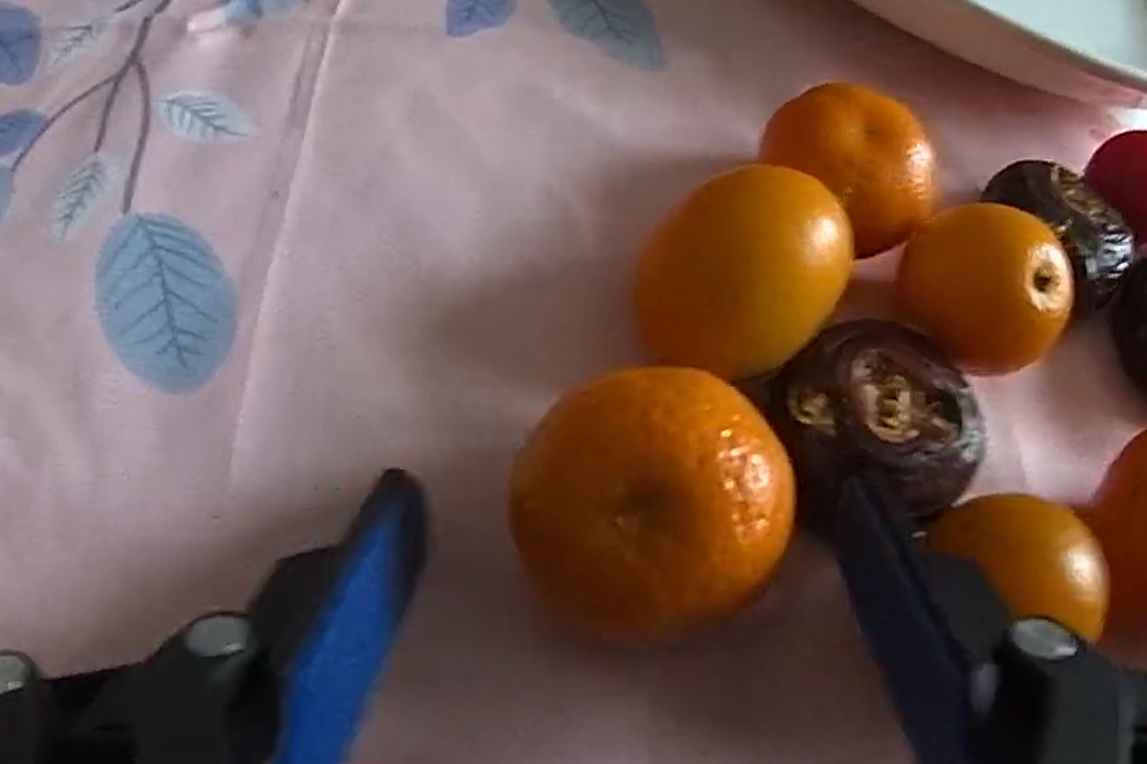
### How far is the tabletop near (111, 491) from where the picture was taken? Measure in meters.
0.112 meters

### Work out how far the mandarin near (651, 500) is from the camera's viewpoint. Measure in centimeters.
9.8 centimeters

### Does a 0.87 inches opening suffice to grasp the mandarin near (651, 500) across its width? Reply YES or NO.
NO

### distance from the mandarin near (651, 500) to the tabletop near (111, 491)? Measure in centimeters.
9.3 centimeters

